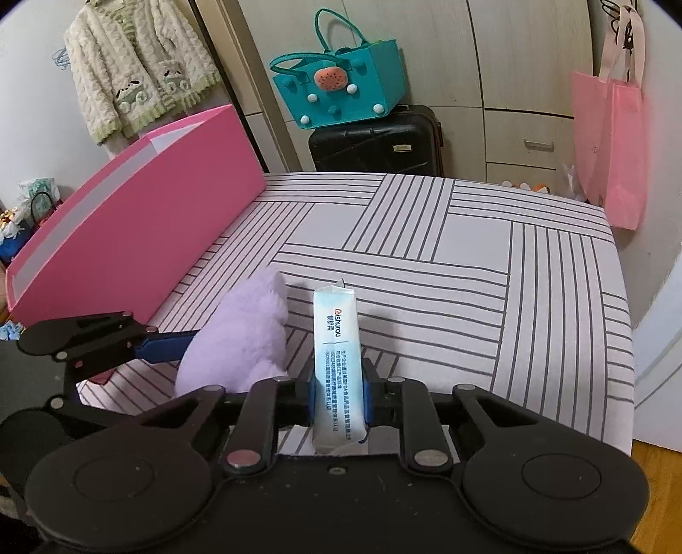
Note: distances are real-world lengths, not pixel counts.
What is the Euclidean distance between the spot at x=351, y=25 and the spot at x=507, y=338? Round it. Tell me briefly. approx 92 cm
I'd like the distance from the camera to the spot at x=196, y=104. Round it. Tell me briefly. 101 cm or so.
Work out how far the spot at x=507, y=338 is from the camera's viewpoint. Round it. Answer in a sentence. The camera is 16 cm from the spot at x=507, y=338.
